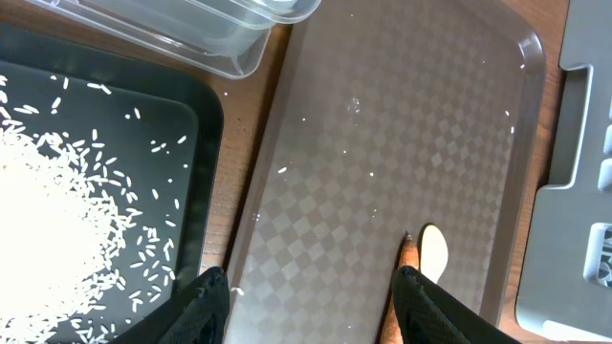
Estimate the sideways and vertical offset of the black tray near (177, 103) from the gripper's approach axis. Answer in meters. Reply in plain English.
Move the gripper 0.086 metres to the left and 0.023 metres up.
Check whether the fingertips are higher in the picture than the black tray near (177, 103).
No.
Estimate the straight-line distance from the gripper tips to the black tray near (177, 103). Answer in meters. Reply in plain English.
The gap is 0.159 metres.
